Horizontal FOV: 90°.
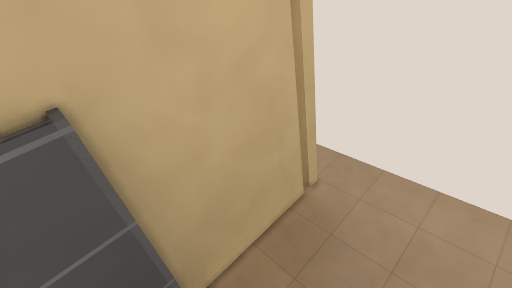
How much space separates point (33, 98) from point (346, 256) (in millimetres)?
1549

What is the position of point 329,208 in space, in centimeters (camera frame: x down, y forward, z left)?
(43.8, 175.0, -50.0)

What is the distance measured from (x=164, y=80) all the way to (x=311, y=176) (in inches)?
51.98

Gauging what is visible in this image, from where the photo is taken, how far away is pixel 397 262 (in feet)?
4.576

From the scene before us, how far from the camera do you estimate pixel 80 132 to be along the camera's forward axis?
2.494ft

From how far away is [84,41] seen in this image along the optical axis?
27.37 inches

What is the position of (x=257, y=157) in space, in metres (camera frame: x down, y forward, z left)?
(0.072, 1.378, -0.008)

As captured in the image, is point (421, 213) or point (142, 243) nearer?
point (142, 243)

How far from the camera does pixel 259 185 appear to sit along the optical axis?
147.5 centimetres

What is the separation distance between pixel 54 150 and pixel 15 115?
0.456 feet

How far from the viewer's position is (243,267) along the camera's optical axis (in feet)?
4.949

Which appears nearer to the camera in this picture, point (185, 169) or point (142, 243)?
point (142, 243)

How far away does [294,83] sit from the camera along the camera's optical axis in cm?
138.8

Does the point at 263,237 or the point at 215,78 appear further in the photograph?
the point at 263,237

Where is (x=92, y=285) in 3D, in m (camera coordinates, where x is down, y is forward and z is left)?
(0.456, 0.830, 0.527)

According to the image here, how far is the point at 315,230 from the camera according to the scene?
1.631 meters

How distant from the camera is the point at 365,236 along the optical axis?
1545 millimetres

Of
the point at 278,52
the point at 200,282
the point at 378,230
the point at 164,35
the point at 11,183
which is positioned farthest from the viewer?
the point at 378,230

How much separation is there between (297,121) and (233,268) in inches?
37.19

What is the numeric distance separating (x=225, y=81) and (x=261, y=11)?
13.00 inches

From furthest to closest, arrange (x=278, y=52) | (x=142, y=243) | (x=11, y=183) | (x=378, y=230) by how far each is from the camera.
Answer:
(x=378, y=230), (x=278, y=52), (x=142, y=243), (x=11, y=183)

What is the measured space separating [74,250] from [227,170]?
0.659m

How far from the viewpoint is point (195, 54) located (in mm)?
932
